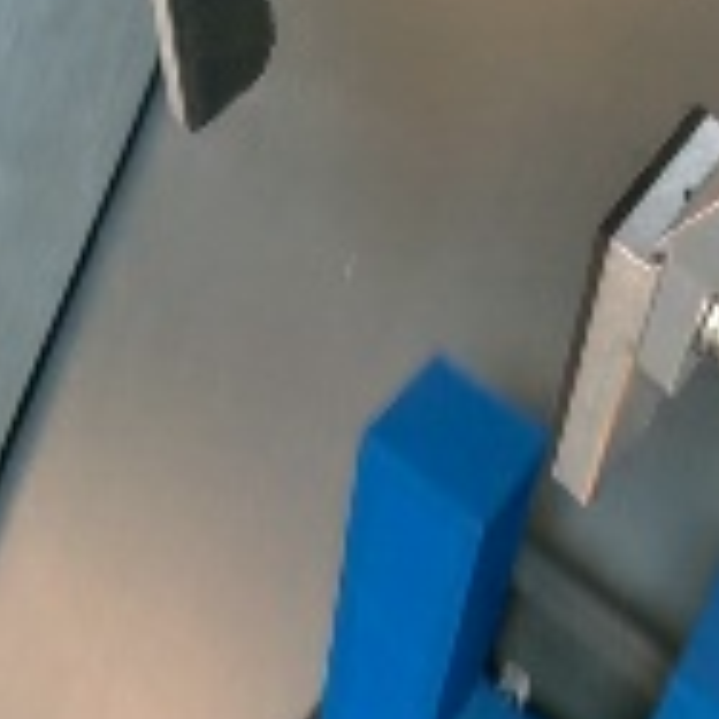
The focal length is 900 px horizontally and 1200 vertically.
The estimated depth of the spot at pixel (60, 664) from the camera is 31.9 cm.
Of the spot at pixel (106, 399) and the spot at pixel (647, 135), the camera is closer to the spot at pixel (647, 135).
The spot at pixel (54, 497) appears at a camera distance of 32.9 cm.
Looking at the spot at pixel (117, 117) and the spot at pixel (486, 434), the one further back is the spot at pixel (117, 117).
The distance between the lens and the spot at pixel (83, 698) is 31.4 cm.
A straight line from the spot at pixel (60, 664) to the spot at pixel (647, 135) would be 24.0 cm long.
